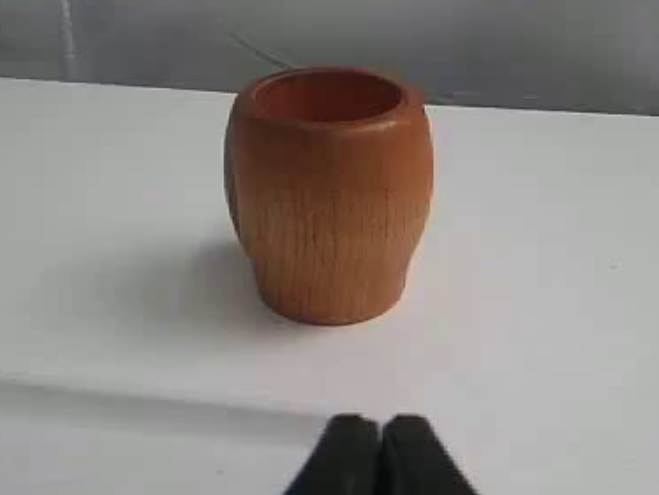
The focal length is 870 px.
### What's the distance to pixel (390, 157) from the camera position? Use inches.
15.0 in.

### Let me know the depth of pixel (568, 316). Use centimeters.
It's roughly 45.3 cm from the lens.

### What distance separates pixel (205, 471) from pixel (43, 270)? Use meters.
Roughly 0.185 m in a straight line.

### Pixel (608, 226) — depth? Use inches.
Roughly 21.1 in.

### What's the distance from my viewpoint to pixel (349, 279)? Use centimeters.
Approximately 40.4 cm.

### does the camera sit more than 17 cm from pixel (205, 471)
Yes.

